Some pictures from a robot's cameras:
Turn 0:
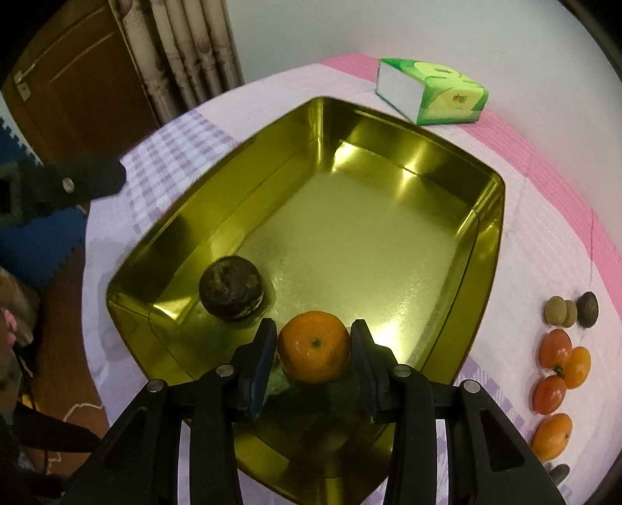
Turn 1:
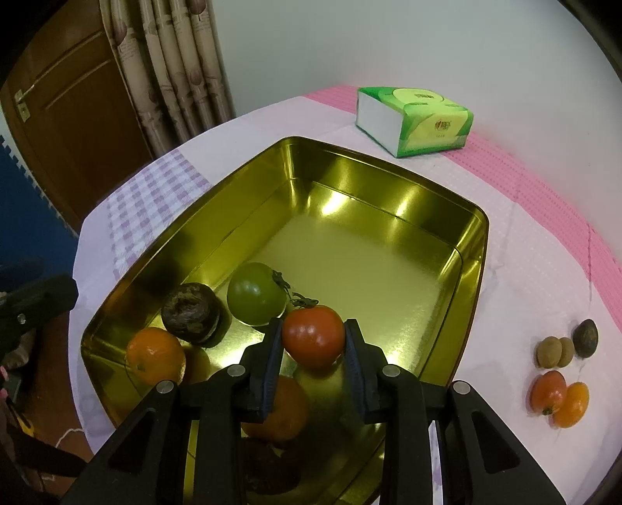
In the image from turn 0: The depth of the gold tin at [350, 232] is 167 millimetres.
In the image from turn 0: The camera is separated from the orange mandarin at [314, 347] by 108 millimetres.
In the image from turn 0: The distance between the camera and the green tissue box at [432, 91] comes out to 186 millimetres.
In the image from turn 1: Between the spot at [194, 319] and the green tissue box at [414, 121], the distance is 268 millimetres.
